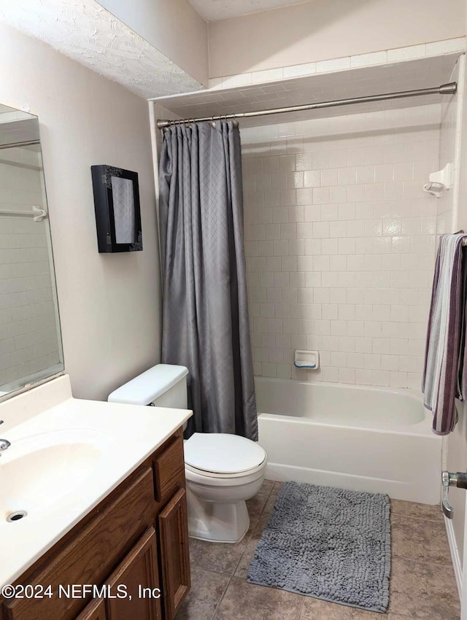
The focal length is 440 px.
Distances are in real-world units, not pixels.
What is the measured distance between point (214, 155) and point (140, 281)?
805mm

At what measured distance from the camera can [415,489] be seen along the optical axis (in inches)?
94.8

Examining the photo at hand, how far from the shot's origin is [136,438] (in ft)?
4.70

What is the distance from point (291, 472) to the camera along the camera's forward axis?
263 cm

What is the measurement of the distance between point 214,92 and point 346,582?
96.0 inches

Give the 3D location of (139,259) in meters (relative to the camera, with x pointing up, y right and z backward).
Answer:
(0.28, -0.51, -2.42)

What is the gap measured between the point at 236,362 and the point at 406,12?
1956 mm

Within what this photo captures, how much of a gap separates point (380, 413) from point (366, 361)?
353 mm

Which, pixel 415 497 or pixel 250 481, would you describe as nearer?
pixel 250 481

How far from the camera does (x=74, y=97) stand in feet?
6.21

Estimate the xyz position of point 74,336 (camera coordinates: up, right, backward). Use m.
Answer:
(-0.11, -0.68, -1.91)

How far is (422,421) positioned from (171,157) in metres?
2.06

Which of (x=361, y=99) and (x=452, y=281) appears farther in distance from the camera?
(x=361, y=99)

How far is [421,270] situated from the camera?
9.23ft

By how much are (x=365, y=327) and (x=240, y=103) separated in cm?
162

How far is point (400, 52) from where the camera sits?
2062mm

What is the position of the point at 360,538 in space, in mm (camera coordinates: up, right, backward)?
(-1092, 608, -2123)

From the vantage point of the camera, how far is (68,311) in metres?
1.88

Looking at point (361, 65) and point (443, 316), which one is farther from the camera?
point (361, 65)

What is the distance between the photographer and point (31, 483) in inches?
52.6

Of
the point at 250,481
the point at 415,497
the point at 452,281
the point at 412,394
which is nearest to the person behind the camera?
the point at 452,281

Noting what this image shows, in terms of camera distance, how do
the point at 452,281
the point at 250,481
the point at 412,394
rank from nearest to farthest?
the point at 452,281 → the point at 250,481 → the point at 412,394

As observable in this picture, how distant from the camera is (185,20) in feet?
6.91
